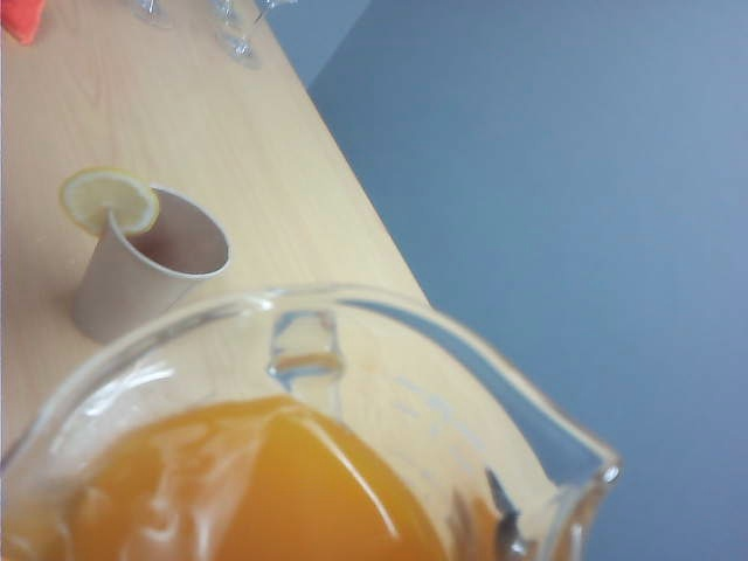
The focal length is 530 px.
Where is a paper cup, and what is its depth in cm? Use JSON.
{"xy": [138, 274], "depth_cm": 30.3}
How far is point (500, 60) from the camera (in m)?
1.798
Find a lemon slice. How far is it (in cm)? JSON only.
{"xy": [95, 192], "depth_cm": 29.0}
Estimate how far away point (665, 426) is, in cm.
133.7
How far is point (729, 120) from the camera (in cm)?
128.7
